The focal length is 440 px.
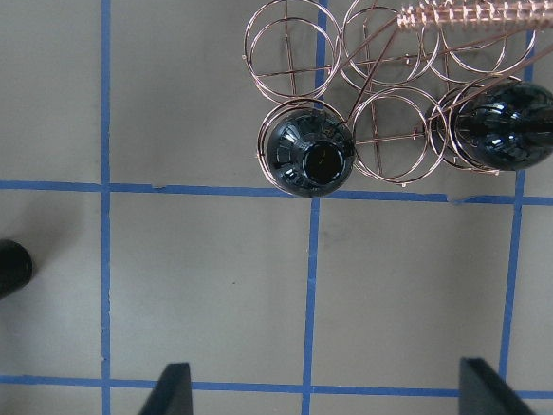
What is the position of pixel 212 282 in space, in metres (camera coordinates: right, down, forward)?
(-0.075, 0.089, 0.521)

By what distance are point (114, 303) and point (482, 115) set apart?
44.4 centimetres

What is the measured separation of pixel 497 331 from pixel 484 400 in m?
0.452

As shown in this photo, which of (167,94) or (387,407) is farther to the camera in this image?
(387,407)

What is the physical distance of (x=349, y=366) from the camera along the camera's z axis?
0.527m

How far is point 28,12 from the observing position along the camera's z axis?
1.620ft

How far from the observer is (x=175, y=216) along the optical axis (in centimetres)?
51.4

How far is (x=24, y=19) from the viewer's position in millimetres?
495

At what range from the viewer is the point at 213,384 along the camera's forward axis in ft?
1.758

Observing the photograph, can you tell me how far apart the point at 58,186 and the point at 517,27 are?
0.490 m

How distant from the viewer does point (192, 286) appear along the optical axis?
52.3cm

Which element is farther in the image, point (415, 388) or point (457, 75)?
point (415, 388)

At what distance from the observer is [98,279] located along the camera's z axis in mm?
526

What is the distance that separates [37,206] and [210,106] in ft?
0.763

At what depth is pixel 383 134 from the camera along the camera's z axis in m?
0.495

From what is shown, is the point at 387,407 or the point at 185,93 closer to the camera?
the point at 185,93

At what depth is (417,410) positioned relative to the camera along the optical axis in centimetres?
53.0

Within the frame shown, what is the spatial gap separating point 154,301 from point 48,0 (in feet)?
1.178

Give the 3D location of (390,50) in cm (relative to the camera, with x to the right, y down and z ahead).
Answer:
(12.7, -17.5, 48.4)

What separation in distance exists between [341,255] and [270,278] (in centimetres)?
8.7

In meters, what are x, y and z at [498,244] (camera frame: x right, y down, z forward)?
(0.261, 0.043, 0.505)
